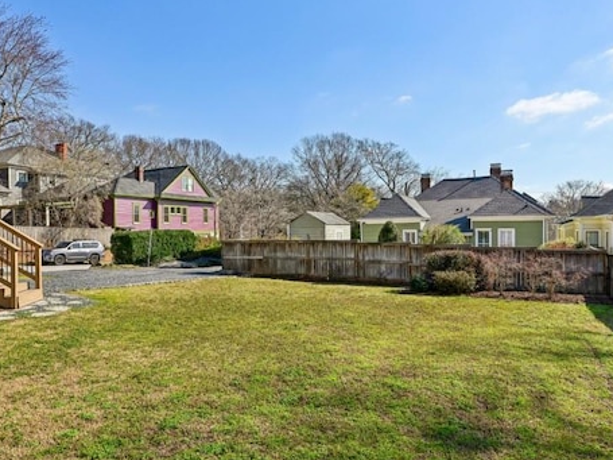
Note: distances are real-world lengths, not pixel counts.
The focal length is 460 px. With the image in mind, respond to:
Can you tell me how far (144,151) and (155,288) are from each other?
4561 cm

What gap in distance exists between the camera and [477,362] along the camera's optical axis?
556cm

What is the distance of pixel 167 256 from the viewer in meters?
27.1

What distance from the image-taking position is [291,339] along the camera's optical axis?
22.5 ft

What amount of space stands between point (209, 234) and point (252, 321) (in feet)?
102

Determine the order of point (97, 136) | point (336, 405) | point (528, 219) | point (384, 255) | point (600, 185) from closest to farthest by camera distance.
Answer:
point (336, 405) < point (384, 255) < point (528, 219) < point (97, 136) < point (600, 185)

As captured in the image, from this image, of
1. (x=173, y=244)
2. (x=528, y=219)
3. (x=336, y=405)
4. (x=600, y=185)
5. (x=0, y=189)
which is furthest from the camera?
(x=600, y=185)

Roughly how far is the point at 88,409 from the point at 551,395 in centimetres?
438

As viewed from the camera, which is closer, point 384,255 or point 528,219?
point 384,255

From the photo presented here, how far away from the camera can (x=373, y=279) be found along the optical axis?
16.1 metres

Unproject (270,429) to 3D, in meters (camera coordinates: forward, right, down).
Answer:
(3.68, -0.29, 1.60)

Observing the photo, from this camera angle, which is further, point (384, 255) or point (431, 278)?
point (384, 255)

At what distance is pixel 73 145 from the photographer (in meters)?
32.5

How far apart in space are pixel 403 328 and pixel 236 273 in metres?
12.6

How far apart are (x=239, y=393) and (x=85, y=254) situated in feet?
78.3

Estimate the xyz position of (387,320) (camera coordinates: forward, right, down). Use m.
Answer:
(8.51, 1.53, 1.70)

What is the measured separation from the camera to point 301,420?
385 cm

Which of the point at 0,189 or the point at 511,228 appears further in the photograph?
the point at 0,189

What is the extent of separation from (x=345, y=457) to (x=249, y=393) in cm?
158

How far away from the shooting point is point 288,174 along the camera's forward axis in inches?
2227

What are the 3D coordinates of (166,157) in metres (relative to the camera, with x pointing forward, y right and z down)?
(56.82, -16.97, -8.87)

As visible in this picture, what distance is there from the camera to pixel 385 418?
3849mm

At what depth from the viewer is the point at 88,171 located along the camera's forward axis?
30.6 meters
